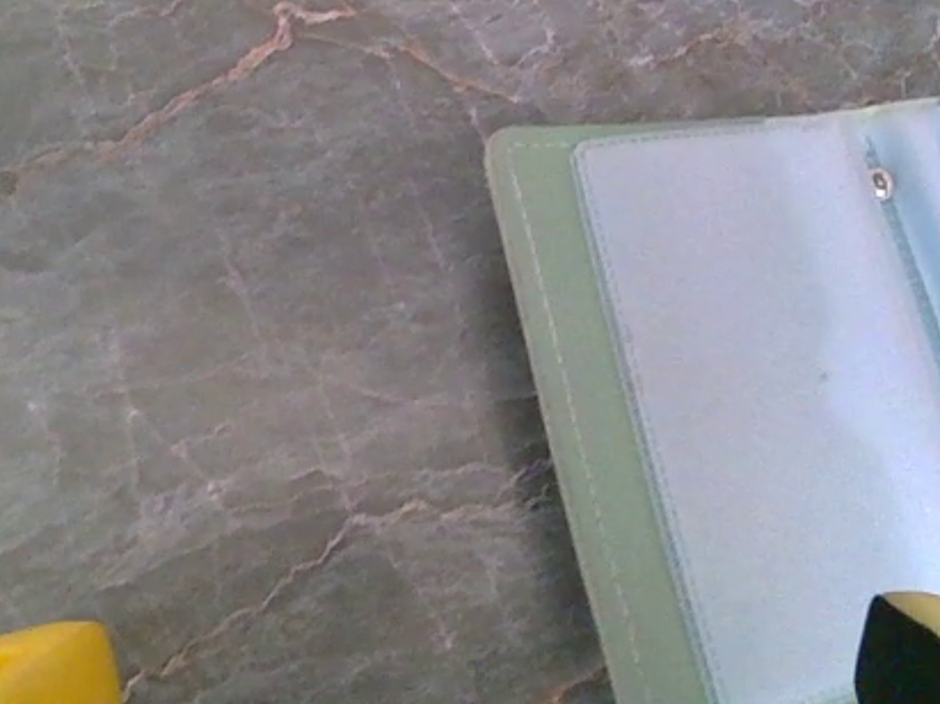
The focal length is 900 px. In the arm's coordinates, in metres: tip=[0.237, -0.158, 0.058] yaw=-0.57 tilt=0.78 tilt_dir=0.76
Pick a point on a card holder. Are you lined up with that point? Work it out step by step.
Card holder: at (851, 424)
Spot straight below the gripper: (417, 625)
Error right in the image ≈ 0.072 m
Error up in the image ≈ 0.031 m
Image right, in the arm's axes = (cos(yaw), sin(yaw)) = (cos(-0.57), sin(-0.57)) = (0.842, -0.540)
Image up, in the arm's axes = (-sin(yaw), cos(yaw)) = (0.540, 0.842)
Move = error right · image right + error up · image up = 0.072 · (0.842, -0.540) + 0.031 · (0.540, 0.842) = (0.077, -0.013) m
Target = tip + move = (0.237, -0.158) + (0.077, -0.013) = (0.314, -0.171) m
Distance to move = √(0.077² + (-0.013)²) = 0.078 m
Lined up (within 0.02 m)? 0.078 ≥ 0.02, so no
